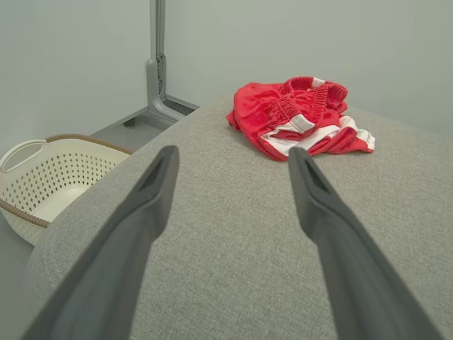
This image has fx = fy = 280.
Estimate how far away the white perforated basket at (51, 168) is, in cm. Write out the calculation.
Physical span ~ 24.4 cm
Edges: (4, 214), (86, 136)
Span in the image = sqrt((86 - 4)**2 + (214 - 136)**2) = 113 px
Distance from the camera = focal length * physical span / span in the image = 280 * 24.4 / 113 = 60.5 cm
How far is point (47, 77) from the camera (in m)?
0.628
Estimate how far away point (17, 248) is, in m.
0.563
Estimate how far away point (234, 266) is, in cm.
22.0
